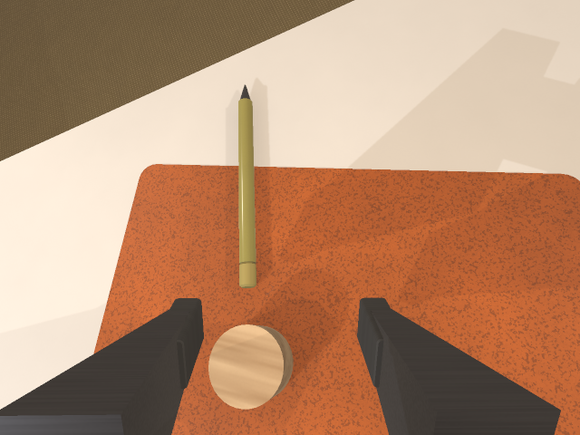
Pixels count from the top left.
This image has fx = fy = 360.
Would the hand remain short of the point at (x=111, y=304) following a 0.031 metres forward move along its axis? yep
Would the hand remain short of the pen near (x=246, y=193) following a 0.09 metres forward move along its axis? nope
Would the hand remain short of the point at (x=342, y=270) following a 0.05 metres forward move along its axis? nope
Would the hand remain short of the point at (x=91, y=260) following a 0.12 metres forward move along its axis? nope
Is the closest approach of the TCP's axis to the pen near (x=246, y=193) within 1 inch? nope
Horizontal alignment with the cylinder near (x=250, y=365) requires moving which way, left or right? left
